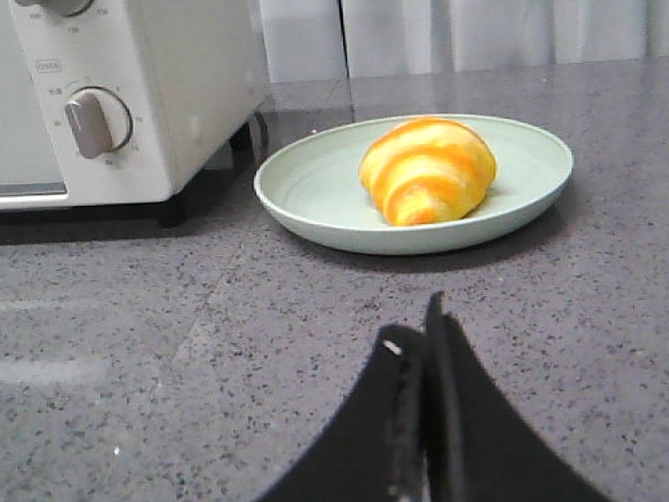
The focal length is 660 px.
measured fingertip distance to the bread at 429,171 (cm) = 25
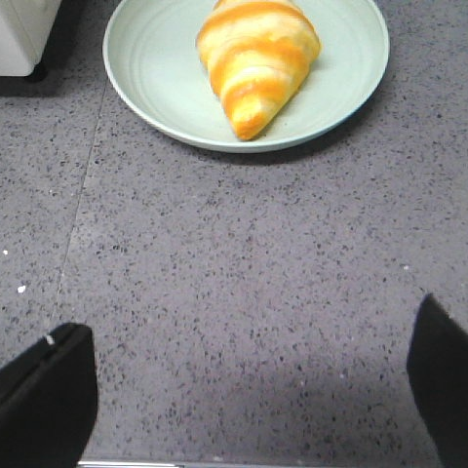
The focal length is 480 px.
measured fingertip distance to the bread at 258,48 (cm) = 24
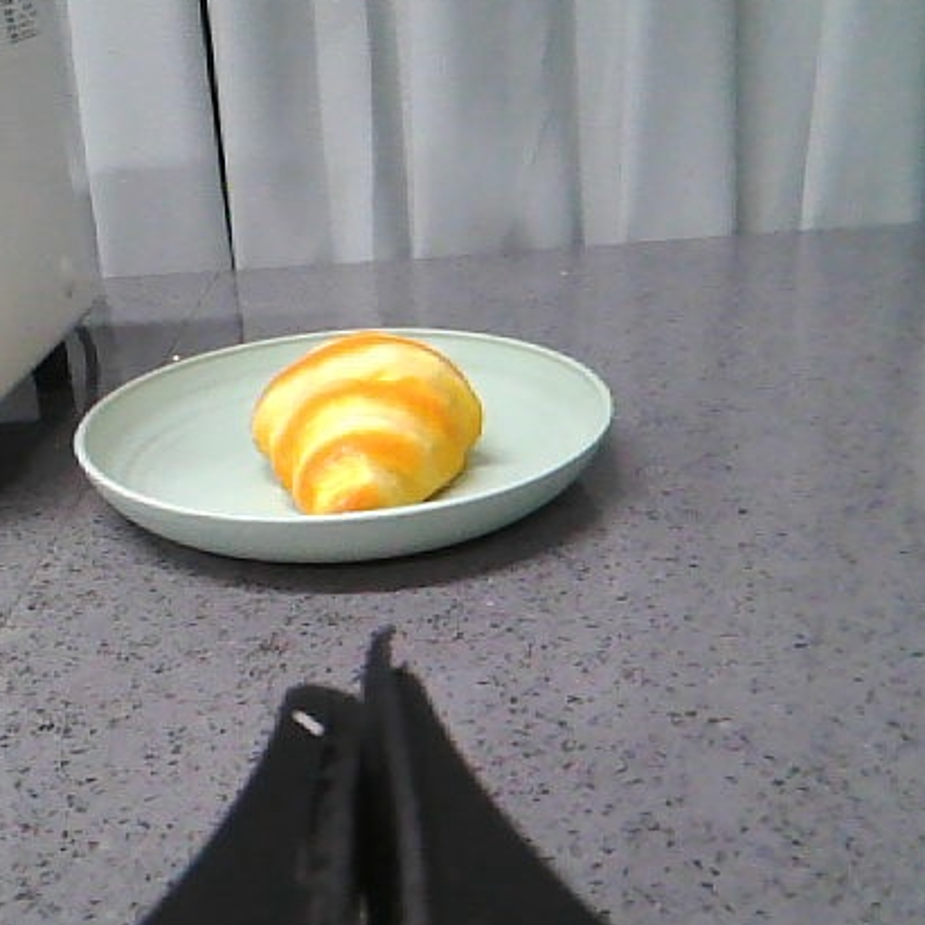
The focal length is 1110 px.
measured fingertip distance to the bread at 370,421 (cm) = 25
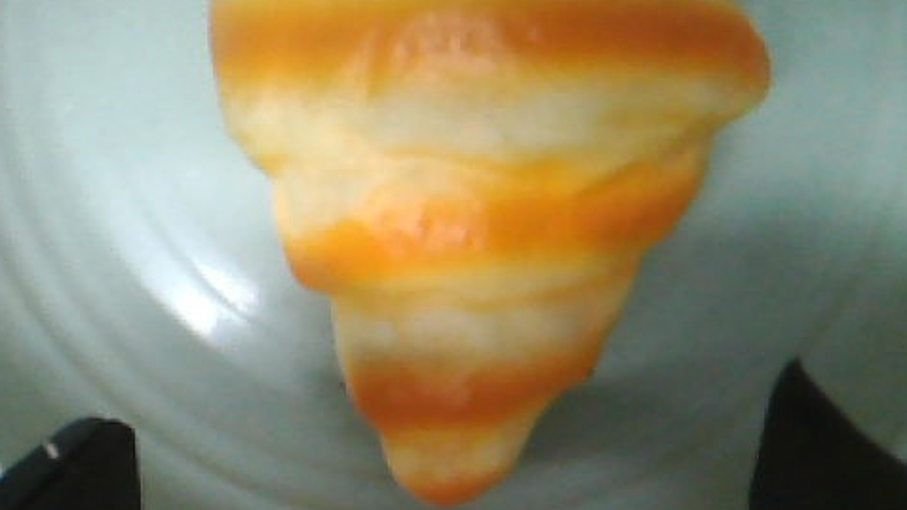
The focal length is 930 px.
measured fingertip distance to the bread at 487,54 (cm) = 5
